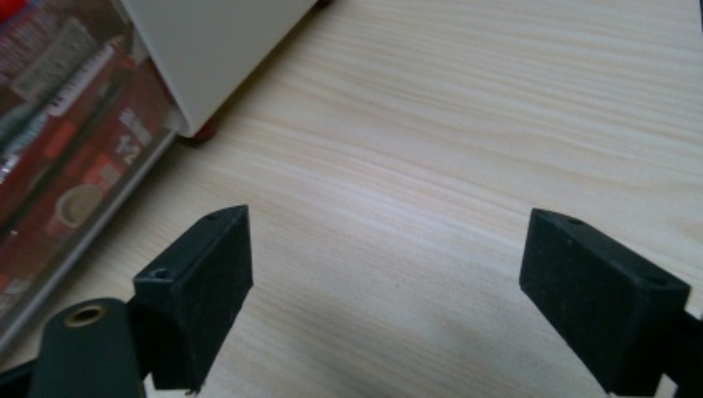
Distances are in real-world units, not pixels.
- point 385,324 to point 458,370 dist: 0.026 m
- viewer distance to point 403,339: 0.115 m
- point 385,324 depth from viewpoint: 0.118 m
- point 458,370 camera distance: 0.110 m
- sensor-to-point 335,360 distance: 0.112 m
